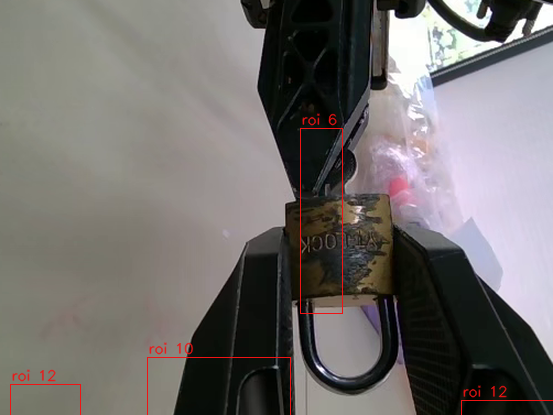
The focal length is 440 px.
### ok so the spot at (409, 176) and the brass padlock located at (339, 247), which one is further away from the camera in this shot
The spot at (409, 176).

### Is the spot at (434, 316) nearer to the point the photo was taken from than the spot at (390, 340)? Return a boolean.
True

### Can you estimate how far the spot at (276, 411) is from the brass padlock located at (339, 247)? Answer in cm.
3.8 centimeters.

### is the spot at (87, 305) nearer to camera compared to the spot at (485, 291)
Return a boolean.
False

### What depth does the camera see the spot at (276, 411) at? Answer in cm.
6.1 centimeters.

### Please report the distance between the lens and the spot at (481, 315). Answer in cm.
6.3 centimeters.

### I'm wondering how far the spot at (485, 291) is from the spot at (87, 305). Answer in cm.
16.2 centimeters.

